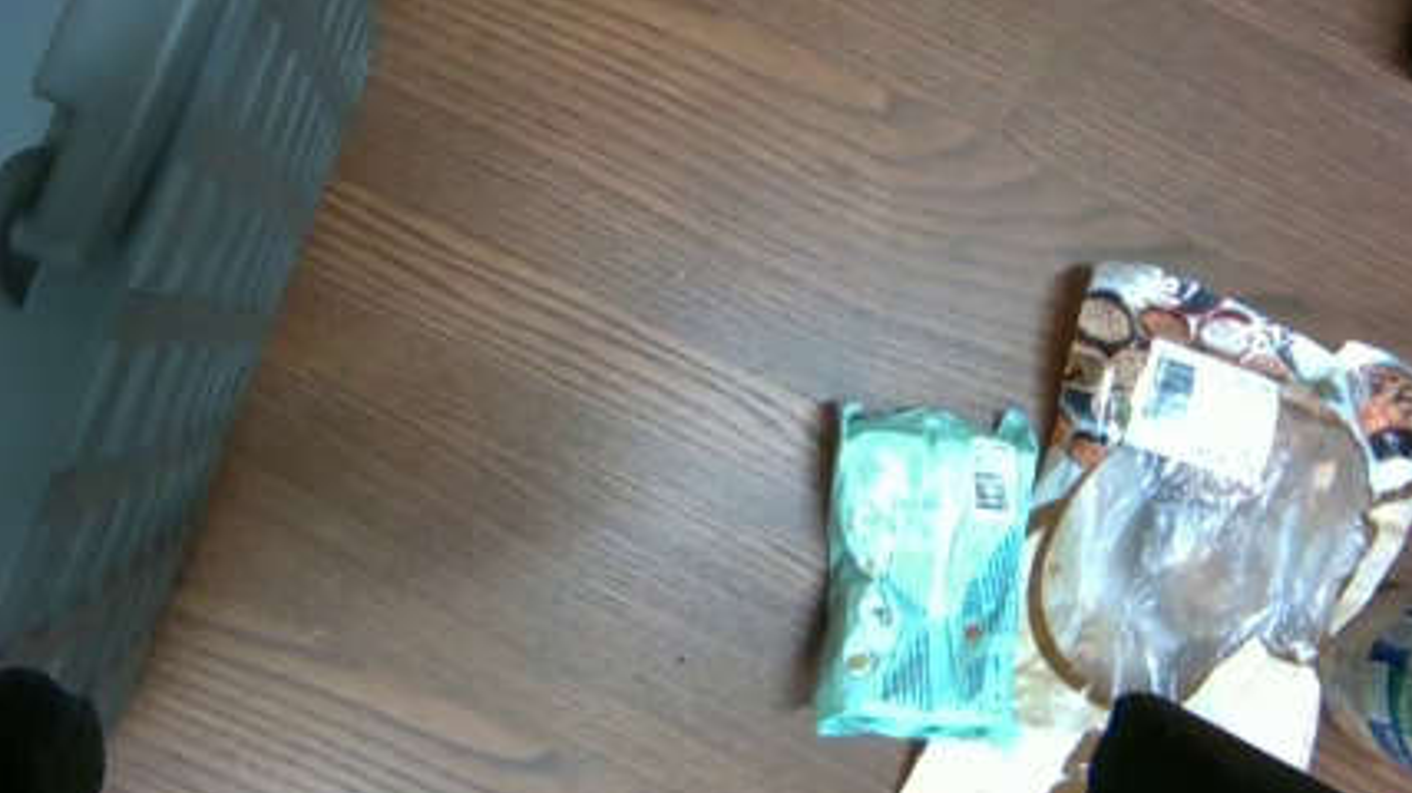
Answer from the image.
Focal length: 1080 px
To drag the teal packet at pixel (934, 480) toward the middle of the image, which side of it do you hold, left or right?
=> left
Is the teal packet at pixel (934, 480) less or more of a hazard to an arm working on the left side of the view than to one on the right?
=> less
